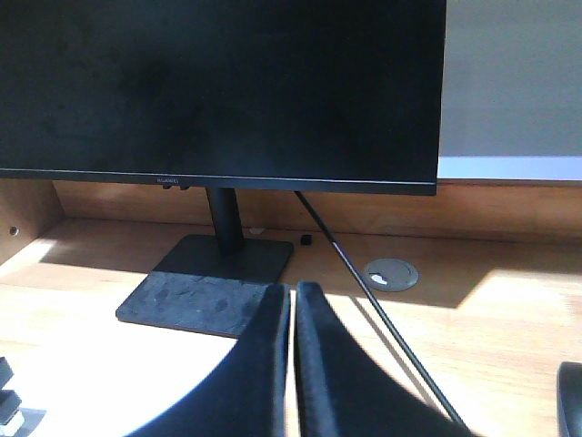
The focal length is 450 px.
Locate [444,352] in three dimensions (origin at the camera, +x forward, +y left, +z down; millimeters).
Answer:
(443, -148, 148)

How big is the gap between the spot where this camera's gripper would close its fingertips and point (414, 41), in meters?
0.29

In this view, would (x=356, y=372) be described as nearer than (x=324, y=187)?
Yes

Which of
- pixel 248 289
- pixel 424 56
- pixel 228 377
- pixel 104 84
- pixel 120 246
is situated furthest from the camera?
pixel 120 246

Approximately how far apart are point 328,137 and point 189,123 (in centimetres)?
14.0

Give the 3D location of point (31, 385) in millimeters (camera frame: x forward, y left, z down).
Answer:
(445, 257, 182)

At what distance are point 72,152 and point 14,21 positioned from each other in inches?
5.50

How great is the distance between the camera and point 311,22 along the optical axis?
369 mm

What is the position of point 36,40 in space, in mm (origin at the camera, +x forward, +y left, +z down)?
(455, 256, -161)

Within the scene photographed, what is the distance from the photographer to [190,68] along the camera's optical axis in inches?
16.47

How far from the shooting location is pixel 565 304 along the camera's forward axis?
48.3 centimetres

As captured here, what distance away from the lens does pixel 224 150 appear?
444mm

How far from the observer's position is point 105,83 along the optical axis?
45.2 cm

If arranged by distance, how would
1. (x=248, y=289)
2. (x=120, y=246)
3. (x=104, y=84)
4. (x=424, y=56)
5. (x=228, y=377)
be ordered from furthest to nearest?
(x=120, y=246) → (x=248, y=289) → (x=104, y=84) → (x=424, y=56) → (x=228, y=377)

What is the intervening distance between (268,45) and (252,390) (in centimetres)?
35.7

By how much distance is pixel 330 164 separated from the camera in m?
0.42

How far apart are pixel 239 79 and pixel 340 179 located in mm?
130

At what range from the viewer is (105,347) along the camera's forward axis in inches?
19.17

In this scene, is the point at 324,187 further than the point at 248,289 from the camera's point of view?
No

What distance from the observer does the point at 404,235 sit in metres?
0.63

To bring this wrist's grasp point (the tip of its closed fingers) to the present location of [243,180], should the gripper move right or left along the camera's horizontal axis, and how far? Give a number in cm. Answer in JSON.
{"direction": "left", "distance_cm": 4.9}

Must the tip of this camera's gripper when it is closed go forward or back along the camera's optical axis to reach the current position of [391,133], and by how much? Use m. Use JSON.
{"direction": "forward", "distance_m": 0.268}

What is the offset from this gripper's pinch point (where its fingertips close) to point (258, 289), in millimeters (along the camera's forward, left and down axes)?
(424, 41, 77)

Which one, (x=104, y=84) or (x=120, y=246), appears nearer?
(x=104, y=84)

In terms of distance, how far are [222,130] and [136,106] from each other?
94 mm

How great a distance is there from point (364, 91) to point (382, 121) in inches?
1.18

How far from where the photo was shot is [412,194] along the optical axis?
0.41 meters
